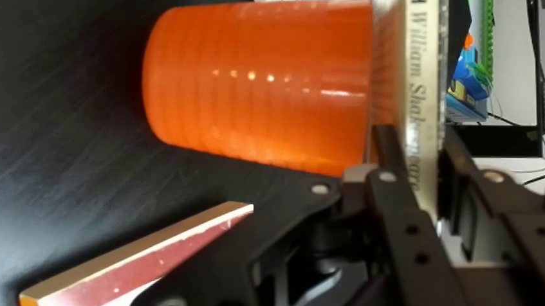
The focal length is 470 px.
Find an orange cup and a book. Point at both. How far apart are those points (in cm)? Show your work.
Orange cup: pixel (257, 66), depth ≈ 17.8 cm
Book: pixel (73, 305), depth ≈ 16.5 cm
Gap in the image plane ≈ 10.5 cm
Depth gap = 17.8 - 16.5 = 1.3 cm
Total distance = √(gap in the image plane² + depth gap²) = √(10.5² + 1.3²) = 10.6 cm
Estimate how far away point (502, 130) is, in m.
1.020
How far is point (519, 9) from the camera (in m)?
1.147
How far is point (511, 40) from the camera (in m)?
1.131
